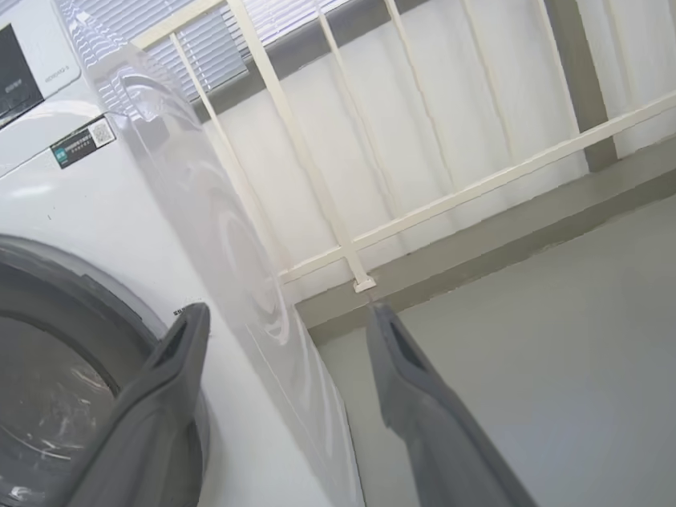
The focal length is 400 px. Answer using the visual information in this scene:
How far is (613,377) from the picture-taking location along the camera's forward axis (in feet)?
2.308

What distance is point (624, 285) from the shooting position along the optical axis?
0.900 meters

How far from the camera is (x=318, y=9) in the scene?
976 millimetres

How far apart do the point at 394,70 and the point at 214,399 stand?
99.5 centimetres

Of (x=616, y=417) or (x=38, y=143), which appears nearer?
(x=38, y=143)

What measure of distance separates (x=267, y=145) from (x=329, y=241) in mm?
342

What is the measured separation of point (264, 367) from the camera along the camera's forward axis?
44.4 cm

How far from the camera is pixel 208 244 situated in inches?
17.42

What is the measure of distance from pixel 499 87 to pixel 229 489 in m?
1.153

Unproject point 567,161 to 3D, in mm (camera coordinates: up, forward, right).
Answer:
(276, 1290, 684)

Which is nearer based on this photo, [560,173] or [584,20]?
[584,20]

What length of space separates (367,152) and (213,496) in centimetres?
95.3

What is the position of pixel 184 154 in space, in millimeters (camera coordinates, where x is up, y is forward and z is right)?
(131, 497, -202)

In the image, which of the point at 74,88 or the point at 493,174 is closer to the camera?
the point at 74,88

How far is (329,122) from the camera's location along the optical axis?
1135mm

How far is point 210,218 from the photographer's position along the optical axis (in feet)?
1.607

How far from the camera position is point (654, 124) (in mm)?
1220

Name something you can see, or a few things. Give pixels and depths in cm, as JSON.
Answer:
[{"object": "white railing", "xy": [341, 229], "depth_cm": 117.0}, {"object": "machine", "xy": [82, 196], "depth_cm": 33.8}]
